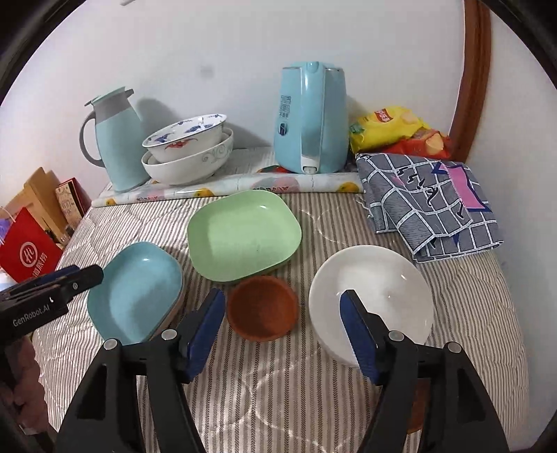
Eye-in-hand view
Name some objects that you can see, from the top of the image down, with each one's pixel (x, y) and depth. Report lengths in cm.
- yellow snack bag: [387, 125], 34.7 cm
- blue electric kettle: [311, 131], 26.4 cm
- blue electric kettle: [120, 134], 31.4 cm
- white bowl: [189, 137], 29.7 cm
- red snack bag: [431, 143], 30.0 cm
- white bowl: [199, 166], 32.8 cm
- folded gray cloth: [440, 210], 27.3 cm
- green plate: [234, 237], 29.8 cm
- white bowl: [388, 285], 20.2 cm
- blue dish: [140, 286], 23.4 cm
- brown bowl: [260, 308], 21.9 cm

